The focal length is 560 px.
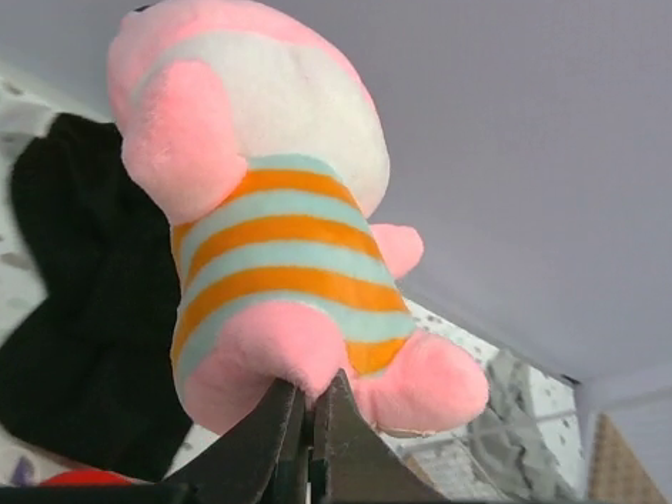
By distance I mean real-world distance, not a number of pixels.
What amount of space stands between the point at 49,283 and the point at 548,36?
1.498 ft

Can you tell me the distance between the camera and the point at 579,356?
947mm

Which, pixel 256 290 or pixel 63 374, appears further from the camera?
pixel 63 374

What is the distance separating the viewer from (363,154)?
0.196 m

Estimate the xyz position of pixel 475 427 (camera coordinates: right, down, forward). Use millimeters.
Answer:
(191, 239, 743)

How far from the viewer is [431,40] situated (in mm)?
478

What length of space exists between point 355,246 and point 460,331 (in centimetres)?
69.3

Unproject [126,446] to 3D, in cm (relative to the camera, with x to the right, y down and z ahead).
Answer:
(-16.1, 14.9, 42.0)

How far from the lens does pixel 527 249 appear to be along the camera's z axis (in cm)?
70.7

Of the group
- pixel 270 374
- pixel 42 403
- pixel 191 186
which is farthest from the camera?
pixel 42 403

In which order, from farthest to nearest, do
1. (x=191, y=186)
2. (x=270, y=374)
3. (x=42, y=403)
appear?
1. (x=42, y=403)
2. (x=191, y=186)
3. (x=270, y=374)

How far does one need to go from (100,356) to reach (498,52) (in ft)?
1.363

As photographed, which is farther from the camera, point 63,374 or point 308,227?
point 63,374

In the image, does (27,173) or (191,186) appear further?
(27,173)

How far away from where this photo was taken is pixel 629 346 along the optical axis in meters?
0.913

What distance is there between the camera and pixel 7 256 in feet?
1.432

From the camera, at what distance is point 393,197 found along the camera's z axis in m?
0.639

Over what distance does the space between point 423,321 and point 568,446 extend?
38.8cm

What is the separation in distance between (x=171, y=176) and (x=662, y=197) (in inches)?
24.79

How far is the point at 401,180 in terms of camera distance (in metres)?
0.617

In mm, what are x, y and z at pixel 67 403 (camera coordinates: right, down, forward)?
(-198, 112, 406)

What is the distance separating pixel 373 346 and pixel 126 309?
0.334 meters

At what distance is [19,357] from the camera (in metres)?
0.401
